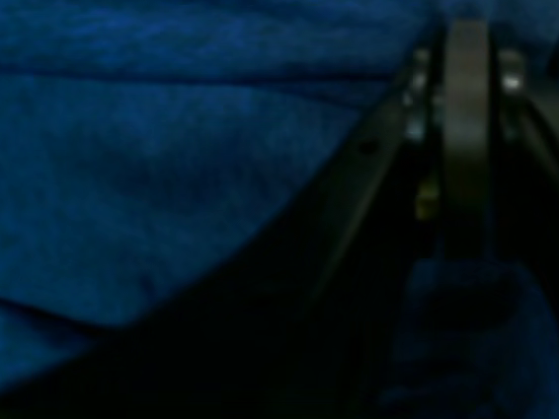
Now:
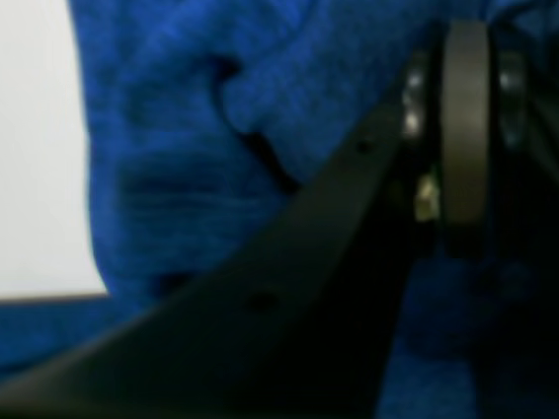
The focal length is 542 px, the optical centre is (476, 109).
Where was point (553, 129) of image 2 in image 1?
on the gripper
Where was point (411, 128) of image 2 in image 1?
on the gripper
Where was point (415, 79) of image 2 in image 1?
on the gripper
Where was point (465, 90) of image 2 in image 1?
moved
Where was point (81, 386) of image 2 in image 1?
on the gripper
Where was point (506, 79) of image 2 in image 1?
on the gripper
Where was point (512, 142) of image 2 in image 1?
on the gripper
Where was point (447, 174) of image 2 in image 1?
on the gripper
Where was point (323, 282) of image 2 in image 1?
on the gripper
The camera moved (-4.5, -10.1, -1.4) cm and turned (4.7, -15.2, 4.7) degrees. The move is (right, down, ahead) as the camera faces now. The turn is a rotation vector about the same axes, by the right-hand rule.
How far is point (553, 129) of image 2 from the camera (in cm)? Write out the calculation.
Match in image 1: it moves with the camera, so can't triangulate
Estimated depth ≈ 9.0 cm
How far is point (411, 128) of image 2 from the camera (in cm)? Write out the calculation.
Match in image 1: it moves with the camera, so can't triangulate
Estimated depth ≈ 9.3 cm
